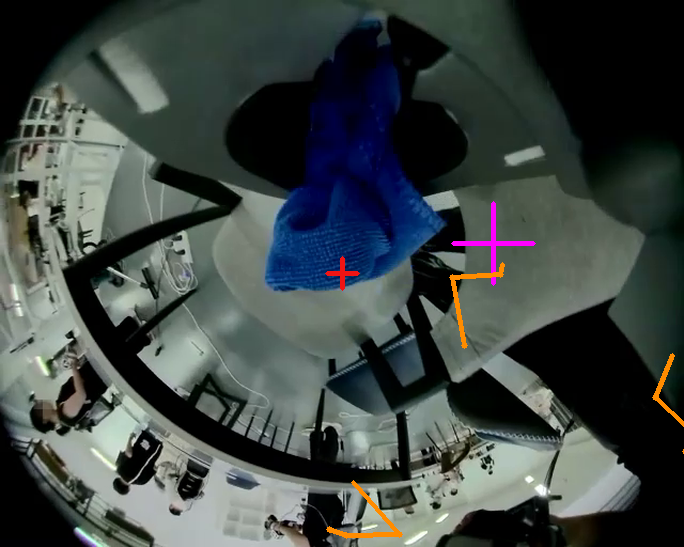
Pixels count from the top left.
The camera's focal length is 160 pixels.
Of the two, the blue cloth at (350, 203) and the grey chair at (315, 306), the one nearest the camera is the blue cloth.
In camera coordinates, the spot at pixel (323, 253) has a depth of 6.0 cm.
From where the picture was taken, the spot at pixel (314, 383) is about 109.5 cm away.
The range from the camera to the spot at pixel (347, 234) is 6.1 cm.
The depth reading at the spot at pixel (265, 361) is 101.1 cm.
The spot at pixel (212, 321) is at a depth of 89.5 cm.
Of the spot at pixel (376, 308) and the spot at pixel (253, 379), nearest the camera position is the spot at pixel (376, 308).
